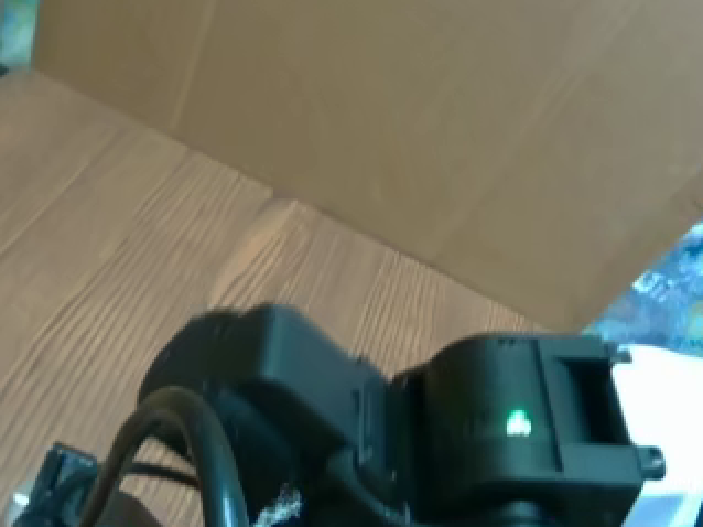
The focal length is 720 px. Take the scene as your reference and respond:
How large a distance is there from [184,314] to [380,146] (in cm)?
32.9

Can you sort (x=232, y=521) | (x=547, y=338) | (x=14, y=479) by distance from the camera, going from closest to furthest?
1. (x=232, y=521)
2. (x=547, y=338)
3. (x=14, y=479)

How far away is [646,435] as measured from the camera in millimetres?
262

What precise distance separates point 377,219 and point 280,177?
139mm

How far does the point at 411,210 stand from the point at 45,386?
20.49 inches

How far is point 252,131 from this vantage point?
3.014 feet

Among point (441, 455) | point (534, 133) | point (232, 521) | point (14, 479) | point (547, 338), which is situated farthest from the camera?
point (534, 133)

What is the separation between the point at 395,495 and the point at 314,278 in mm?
611

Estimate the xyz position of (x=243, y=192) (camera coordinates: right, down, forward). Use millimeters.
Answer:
(-142, -91, 931)

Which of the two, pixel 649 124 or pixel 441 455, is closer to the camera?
pixel 441 455

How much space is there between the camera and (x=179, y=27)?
85.3cm

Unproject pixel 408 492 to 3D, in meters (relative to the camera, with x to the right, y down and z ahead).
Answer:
(0.021, 0.085, 0.266)

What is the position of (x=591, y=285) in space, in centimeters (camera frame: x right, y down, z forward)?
(30.1, 3.0, 97.0)

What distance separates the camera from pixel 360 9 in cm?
80.9

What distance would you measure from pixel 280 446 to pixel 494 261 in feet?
2.47

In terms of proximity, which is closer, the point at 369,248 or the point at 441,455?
the point at 441,455

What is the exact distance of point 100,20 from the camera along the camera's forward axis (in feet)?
2.84

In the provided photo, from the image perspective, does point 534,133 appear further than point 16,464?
Yes

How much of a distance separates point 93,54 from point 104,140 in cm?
11.2

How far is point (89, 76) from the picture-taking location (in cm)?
91.4

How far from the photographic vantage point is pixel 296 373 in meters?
0.24

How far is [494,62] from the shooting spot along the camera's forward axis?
2.695ft

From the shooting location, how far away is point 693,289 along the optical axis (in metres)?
0.95
